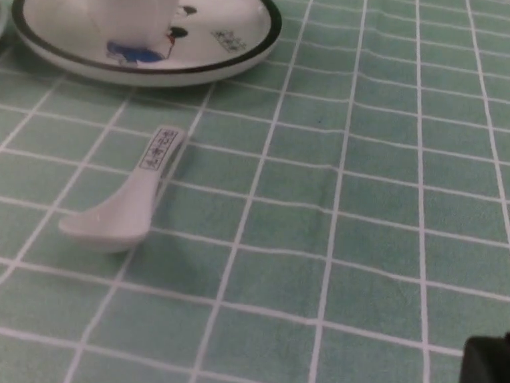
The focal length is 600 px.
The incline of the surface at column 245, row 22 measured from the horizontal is 19°.
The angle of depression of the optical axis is 40°.
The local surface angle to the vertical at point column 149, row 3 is 15°.
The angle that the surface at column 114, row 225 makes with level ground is 24°.
